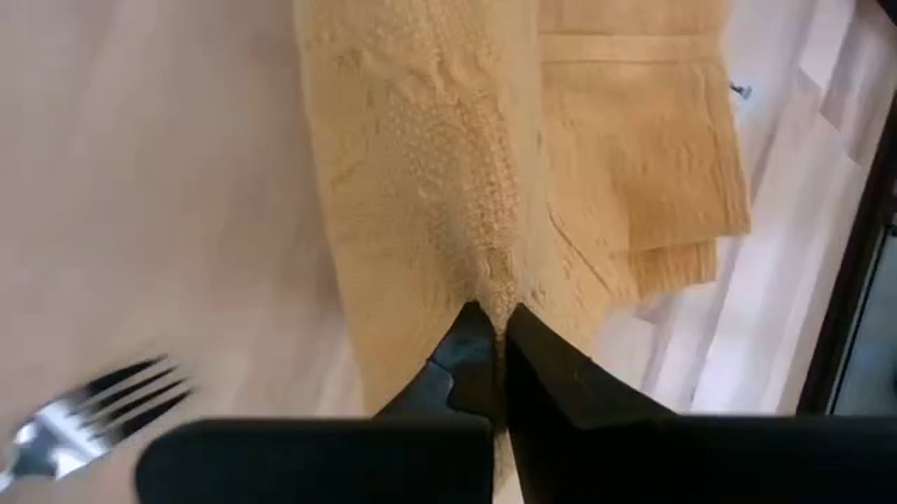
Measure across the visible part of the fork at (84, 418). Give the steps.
True span ≈ 3.0 cm
Edges: (68, 391), (105, 454)
Span in pixels = √((105 - 68)² + (454 - 391)²) = 73 px
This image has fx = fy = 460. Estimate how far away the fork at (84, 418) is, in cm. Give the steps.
Distance from the camera = focal length × true span / span in pixels = 460 × 3.0 / 73 = 18.9 cm
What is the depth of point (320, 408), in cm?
21.9
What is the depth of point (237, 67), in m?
0.187
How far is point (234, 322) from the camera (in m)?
0.198
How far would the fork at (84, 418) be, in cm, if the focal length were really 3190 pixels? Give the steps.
Distance from the camera = focal length × true span / span in pixels = 3190 × 3.0 / 73 = 131.1 cm
